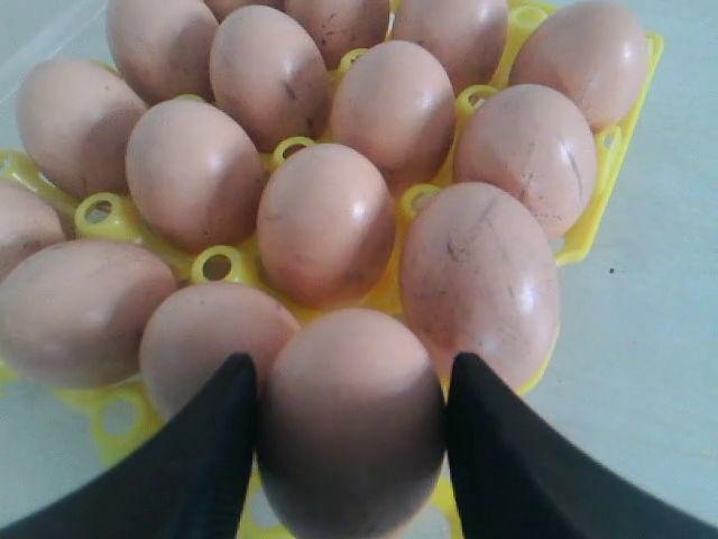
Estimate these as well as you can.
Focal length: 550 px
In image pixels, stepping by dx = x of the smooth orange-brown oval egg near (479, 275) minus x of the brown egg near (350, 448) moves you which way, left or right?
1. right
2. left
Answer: 1
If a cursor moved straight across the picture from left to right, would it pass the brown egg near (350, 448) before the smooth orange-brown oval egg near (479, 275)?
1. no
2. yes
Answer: 2
